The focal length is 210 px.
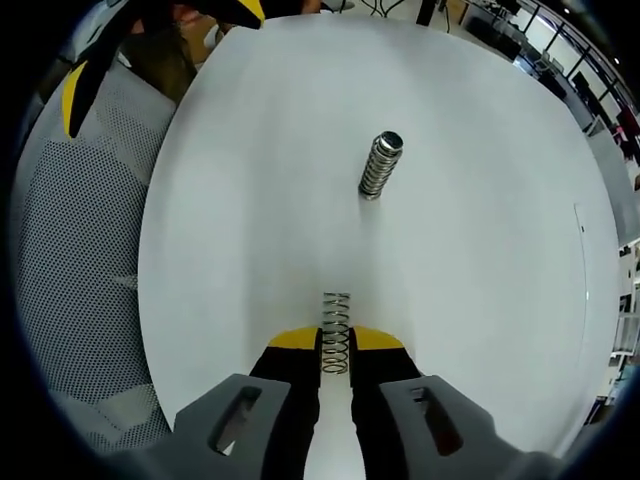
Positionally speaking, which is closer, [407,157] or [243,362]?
[243,362]

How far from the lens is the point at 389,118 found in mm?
163

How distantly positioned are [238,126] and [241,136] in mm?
15

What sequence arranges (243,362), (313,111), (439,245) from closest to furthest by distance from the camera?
(243,362) < (439,245) < (313,111)

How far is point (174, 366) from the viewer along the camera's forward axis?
11.0 cm

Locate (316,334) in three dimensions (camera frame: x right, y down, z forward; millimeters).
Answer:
(-6, 48, 98)

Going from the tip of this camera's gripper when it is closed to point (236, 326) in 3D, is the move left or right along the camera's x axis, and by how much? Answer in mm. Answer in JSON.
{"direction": "left", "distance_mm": 64}

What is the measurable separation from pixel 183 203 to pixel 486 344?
26.8 centimetres

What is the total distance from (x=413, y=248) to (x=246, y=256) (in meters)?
0.111

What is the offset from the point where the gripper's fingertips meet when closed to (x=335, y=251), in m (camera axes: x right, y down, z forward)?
(0.001, -0.053, 0.009)

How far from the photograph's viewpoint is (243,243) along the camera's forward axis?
0.441ft

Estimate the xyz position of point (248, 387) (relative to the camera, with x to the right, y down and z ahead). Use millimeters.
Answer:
(-26, 49, 53)

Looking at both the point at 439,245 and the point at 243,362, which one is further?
the point at 439,245

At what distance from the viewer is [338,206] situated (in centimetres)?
14.1

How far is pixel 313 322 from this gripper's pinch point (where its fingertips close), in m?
0.016

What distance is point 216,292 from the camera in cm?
12.6

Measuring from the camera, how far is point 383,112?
0.541 ft

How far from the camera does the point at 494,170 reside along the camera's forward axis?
0.155 m

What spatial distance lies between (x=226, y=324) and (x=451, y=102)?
0.303 m

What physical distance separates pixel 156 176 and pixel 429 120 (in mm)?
268

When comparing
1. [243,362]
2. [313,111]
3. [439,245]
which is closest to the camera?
[243,362]

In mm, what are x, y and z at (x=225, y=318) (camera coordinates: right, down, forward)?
(-68, 54, 122)

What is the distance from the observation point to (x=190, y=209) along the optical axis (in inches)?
5.51

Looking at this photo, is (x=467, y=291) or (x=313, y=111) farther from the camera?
(x=313, y=111)

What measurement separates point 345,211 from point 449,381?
15.0 cm

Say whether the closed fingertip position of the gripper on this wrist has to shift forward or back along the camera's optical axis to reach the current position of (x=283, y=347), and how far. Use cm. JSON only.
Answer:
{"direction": "back", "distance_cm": 4.5}

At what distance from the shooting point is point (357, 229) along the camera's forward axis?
138 mm
